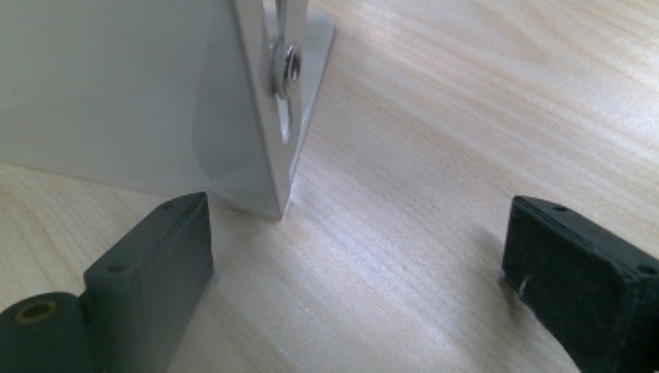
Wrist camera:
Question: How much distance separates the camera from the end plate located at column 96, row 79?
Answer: 6.1 cm

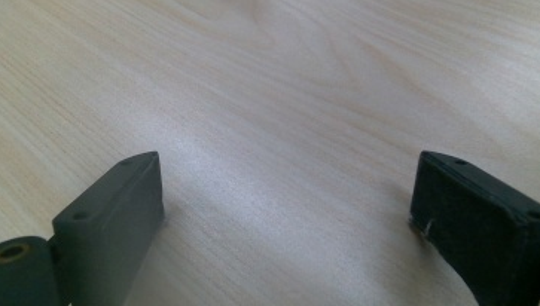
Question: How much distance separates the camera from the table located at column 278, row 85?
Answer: 12.8 cm

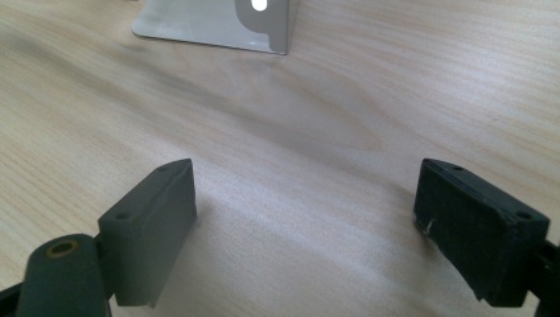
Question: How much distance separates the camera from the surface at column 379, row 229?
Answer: 10.1 cm

